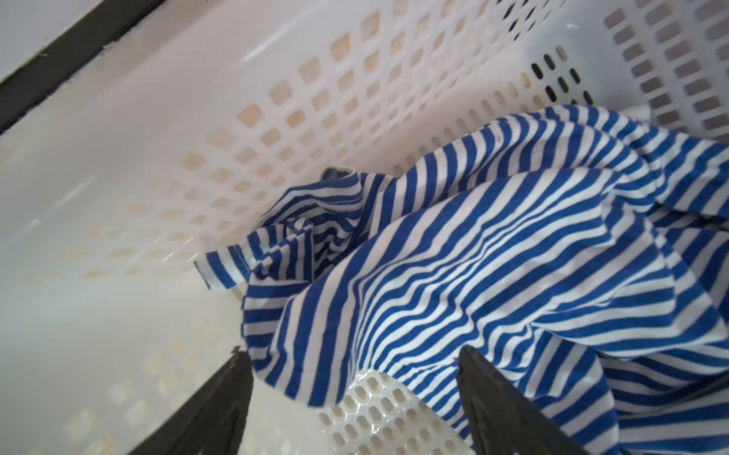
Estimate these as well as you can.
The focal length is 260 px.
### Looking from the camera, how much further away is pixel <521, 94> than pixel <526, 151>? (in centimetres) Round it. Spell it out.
Four centimetres.

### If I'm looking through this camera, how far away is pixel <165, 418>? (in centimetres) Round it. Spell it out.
Seventeen centimetres.

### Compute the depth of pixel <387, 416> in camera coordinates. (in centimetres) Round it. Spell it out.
Seventeen centimetres.

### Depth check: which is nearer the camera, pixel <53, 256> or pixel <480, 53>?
Pixel <53, 256>.

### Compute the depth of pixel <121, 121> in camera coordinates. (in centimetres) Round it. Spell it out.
Six centimetres.

